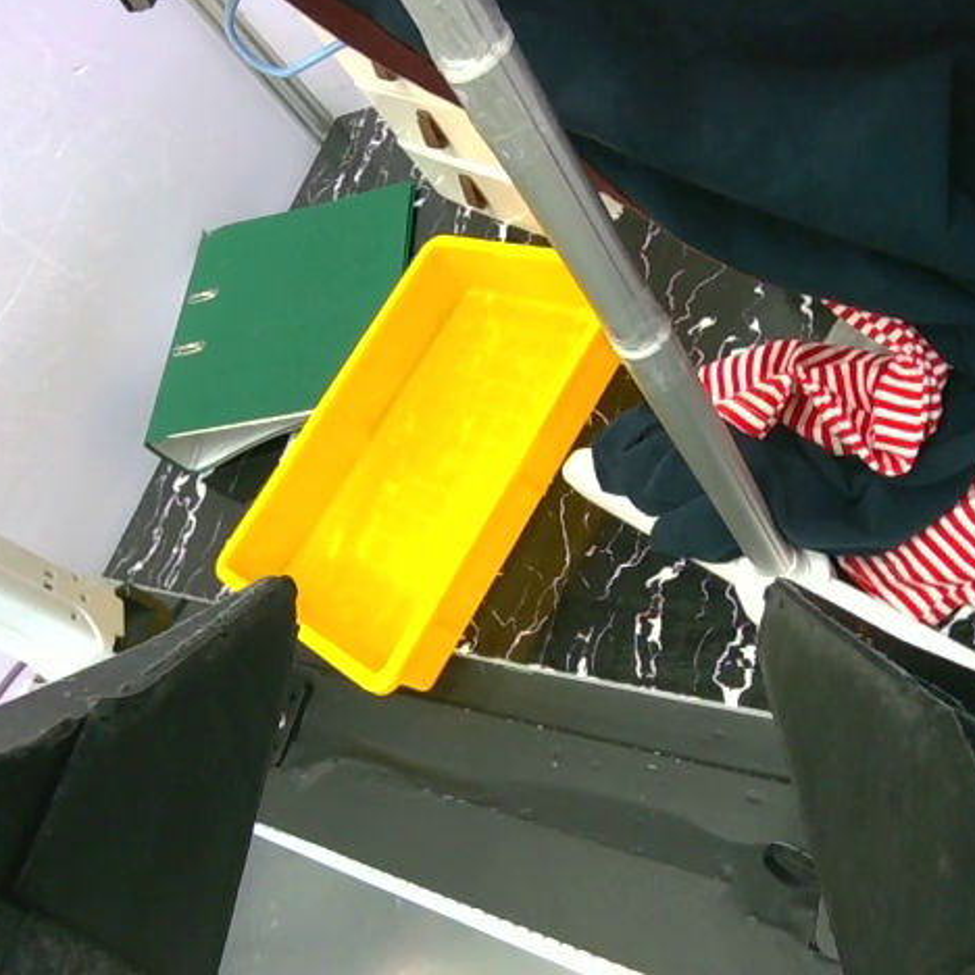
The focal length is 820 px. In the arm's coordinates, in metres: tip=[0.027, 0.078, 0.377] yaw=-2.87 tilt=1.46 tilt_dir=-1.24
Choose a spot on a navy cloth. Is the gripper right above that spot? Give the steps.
Navy cloth: pixel (944, 153)
Spot straight below the gripper: (878, 854)
Error right in the picture: about 0.117 m
Error up in the picture: about 0.231 m
Picture right, in the arm's axes = (cos(yaw), sin(yaw)) = (cos(-2.87), sin(-2.87)) = (-0.963, -0.268)
Picture up, in the arm's axes = (-sin(yaw), cos(yaw)) = (0.268, -0.963)
Move = error right * picture right + error up * picture up = 0.117 * (-0.963, -0.268) + 0.231 * (0.268, -0.963) = (-0.051, -0.254) m
Goal = tip + move = (0.027, 0.078) + (-0.051, -0.254) = (-0.024, -0.176) m
Length of the move = sqrt((-0.051)^2 + (-0.254)^2) = 0.259 m
Lined up (within 0.02 m)? 0.259 >= 0.02, so no
